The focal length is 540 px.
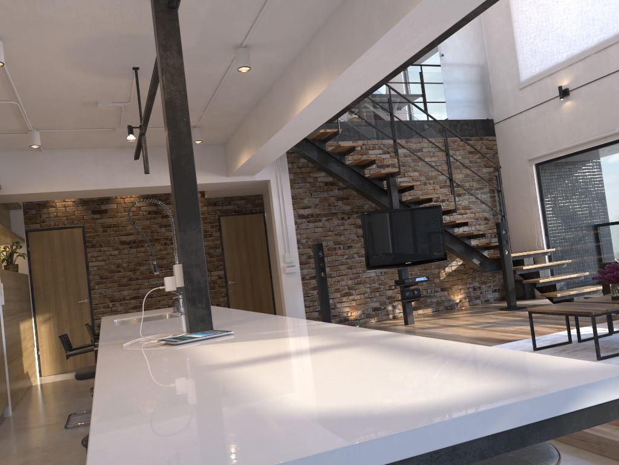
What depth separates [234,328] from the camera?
88.3 inches

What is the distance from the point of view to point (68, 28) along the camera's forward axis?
11.6 feet

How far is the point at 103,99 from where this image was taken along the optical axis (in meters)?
4.93

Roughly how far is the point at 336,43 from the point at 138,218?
5.53 metres

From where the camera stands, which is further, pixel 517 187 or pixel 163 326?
pixel 517 187

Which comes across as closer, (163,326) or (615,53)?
(163,326)

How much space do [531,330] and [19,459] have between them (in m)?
4.05

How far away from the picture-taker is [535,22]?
7806mm

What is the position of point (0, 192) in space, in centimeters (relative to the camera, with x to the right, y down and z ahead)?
(-356, -55, 617)

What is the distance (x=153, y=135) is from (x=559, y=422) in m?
6.14

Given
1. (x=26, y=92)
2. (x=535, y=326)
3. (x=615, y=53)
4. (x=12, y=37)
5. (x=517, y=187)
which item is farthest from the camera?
(x=517, y=187)

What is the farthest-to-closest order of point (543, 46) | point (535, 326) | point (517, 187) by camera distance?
1. point (517, 187)
2. point (543, 46)
3. point (535, 326)

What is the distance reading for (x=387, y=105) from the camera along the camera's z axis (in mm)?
6991

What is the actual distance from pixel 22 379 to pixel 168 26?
5464mm

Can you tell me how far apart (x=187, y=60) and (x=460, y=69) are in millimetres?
5644

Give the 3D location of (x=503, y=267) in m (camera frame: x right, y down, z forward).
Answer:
(2.66, 0.36, 7.35)

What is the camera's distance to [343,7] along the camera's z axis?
3.61 m

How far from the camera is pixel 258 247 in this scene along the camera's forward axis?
29.6 feet

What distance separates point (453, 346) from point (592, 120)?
23.0 feet

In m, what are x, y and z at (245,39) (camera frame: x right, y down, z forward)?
(-0.47, -1.50, 3.99)

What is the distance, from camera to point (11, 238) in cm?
694

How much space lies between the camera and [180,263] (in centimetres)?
232

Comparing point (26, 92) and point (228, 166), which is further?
point (228, 166)
